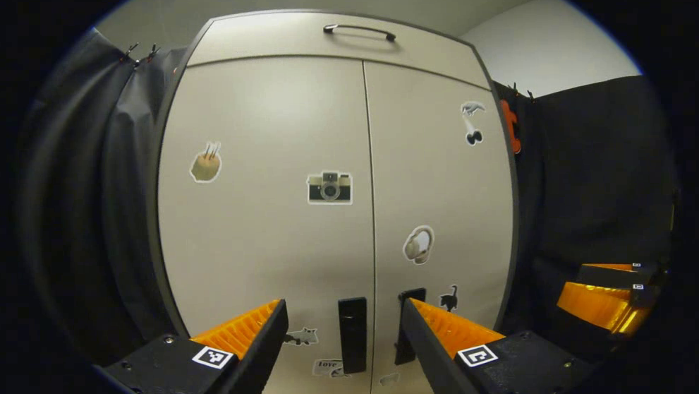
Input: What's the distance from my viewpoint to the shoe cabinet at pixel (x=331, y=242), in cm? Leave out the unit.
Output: 24.0
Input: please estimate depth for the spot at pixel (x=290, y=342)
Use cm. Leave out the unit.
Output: 21.9
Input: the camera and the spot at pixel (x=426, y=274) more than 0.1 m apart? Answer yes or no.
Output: yes
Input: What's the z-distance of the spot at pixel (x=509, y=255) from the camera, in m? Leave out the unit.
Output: 0.305
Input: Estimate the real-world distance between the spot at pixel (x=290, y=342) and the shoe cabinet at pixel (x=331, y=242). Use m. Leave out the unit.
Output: 0.158
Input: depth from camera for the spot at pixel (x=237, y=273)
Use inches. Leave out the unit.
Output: 8.4
